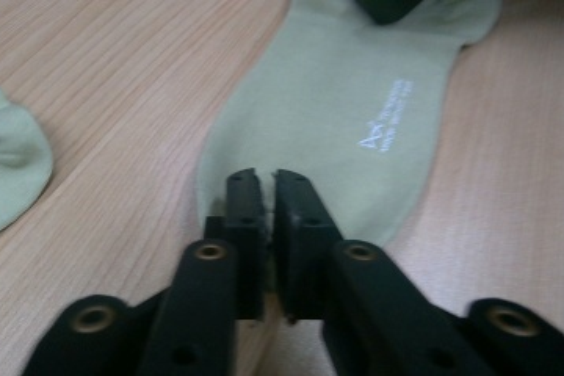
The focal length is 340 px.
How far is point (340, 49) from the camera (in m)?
0.152
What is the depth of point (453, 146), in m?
0.129
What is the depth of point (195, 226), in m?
0.113
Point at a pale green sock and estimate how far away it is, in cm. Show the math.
Location: (331, 113)
Opposite edges: (252, 69), (434, 147)
Apparent span = √((434 - 252)² + (147 - 69)²) = 198 px
Physical span ≈ 8.0 cm
Depth = focal length × physical span / apparent span = 340 × 8.0 / 198 = 13.7 cm
